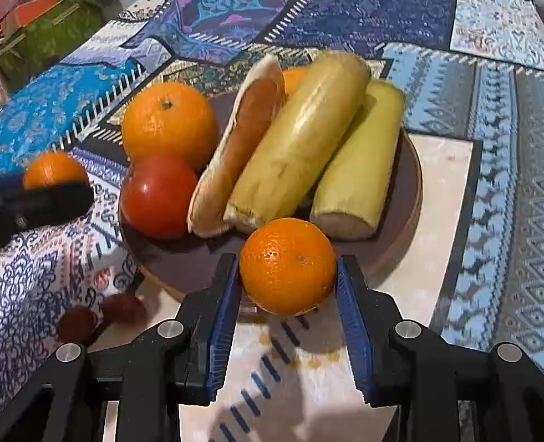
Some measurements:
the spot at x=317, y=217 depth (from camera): 6.7 in.
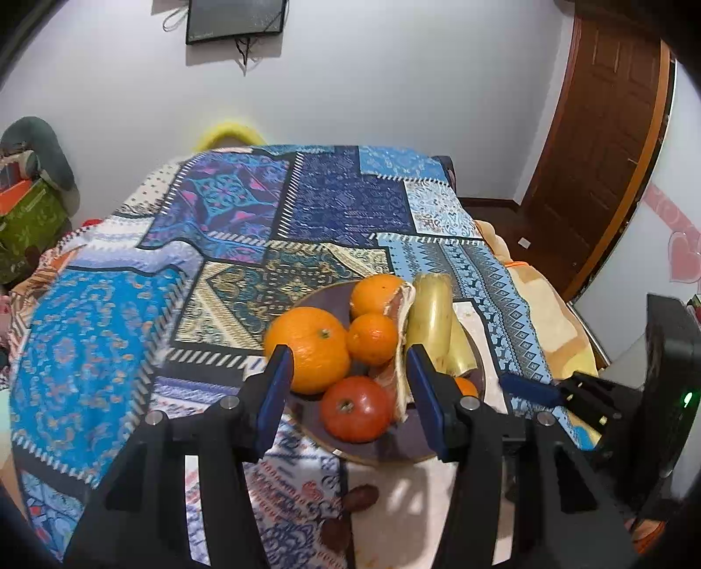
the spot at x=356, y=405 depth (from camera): 6.2 in.
